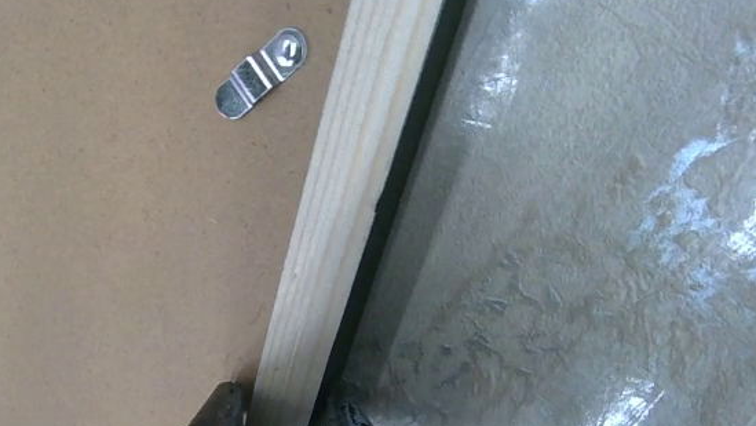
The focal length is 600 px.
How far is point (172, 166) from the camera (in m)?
0.144
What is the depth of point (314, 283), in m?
0.132
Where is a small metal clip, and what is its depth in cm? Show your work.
Position in the image: (262, 75)
Endpoints: (218, 110), (303, 35)
Apparent span = sqrt((303 - 218)^2 + (110 - 35)^2) = 113 px
Real span ≈ 2.5 cm
Depth = focal length * real span / apparent span = 600 * 2.5 / 113 = 13.3 cm
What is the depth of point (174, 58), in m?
0.134
